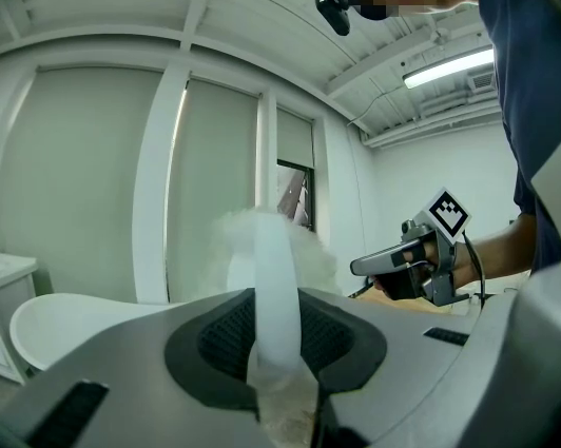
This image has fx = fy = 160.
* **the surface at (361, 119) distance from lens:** 79.0 in
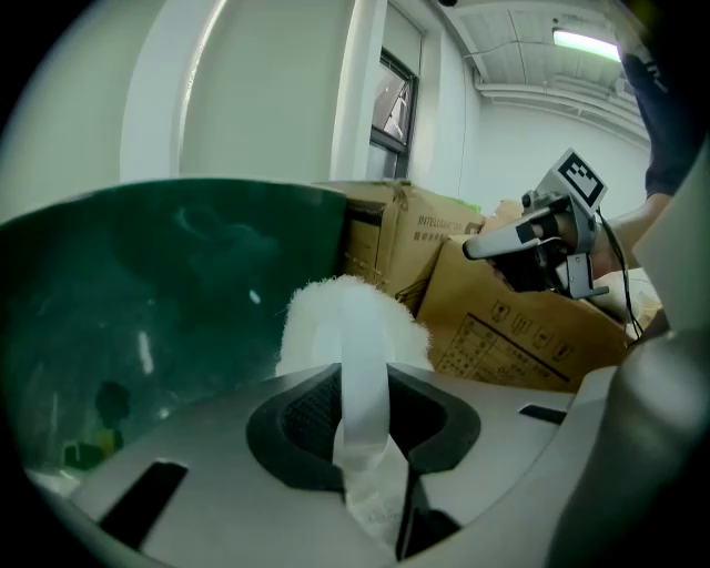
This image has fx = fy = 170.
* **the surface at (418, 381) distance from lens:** 2.9 in
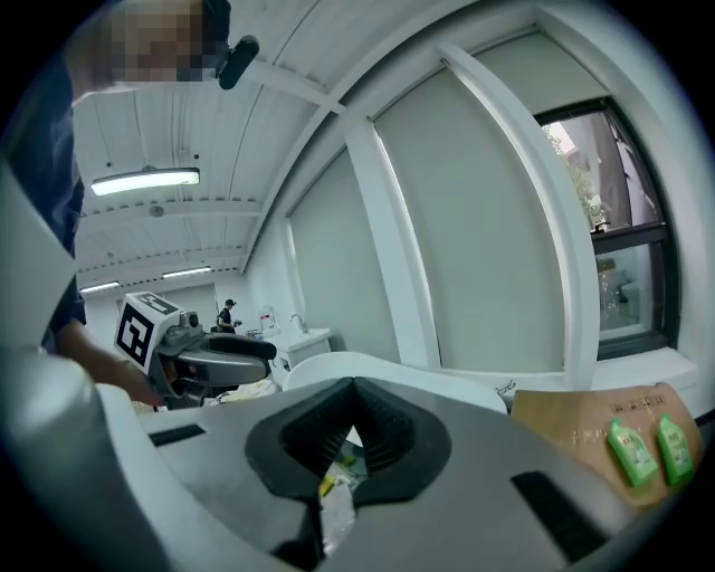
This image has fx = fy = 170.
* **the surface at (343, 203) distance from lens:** 56.2 in
